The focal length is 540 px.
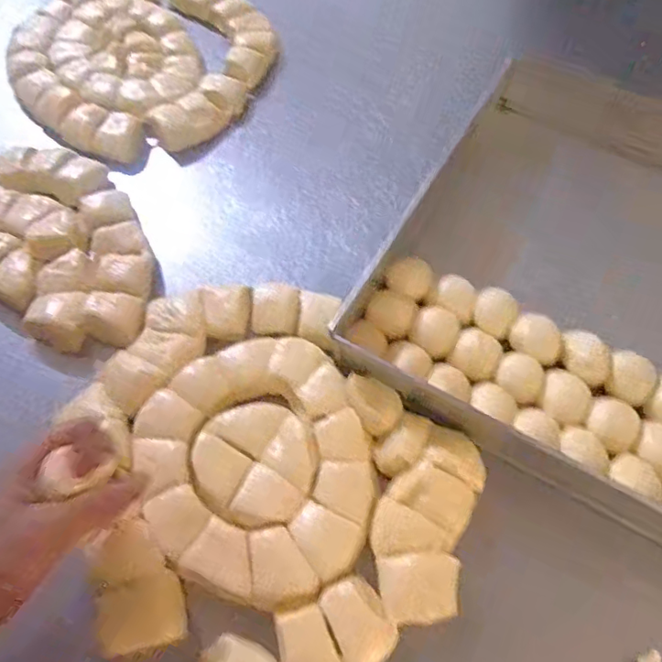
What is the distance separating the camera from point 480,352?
447 millimetres

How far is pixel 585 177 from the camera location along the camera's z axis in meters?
0.73

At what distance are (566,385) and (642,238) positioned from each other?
379 millimetres

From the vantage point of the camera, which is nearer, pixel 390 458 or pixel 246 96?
pixel 390 458

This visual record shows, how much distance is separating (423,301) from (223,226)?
8.33 inches

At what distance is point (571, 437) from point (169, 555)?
310 mm

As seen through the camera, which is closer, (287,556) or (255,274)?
(287,556)

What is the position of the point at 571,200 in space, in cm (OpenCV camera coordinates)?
(33.7, -18.2, 74.4)

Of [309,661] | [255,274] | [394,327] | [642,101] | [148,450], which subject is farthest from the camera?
[642,101]

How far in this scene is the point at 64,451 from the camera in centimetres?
30.7

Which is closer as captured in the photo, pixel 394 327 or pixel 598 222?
pixel 394 327

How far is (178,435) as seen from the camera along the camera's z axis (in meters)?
0.41

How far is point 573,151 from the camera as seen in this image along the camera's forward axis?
730 mm

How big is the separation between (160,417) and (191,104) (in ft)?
1.22

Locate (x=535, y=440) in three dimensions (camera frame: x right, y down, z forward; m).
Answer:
(0.158, 0.085, 0.416)

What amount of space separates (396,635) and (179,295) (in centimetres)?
32.1

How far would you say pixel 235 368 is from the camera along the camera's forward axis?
0.44 meters

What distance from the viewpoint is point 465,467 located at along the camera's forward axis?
1.330 feet

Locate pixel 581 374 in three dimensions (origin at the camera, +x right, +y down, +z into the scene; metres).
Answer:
(0.209, 0.036, 0.445)

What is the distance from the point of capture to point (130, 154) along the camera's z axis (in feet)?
1.90

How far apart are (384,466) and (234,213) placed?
296mm

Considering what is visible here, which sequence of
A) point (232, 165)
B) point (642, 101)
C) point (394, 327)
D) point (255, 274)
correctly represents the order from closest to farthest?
point (394, 327)
point (255, 274)
point (232, 165)
point (642, 101)

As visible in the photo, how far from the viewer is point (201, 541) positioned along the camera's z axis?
379 millimetres
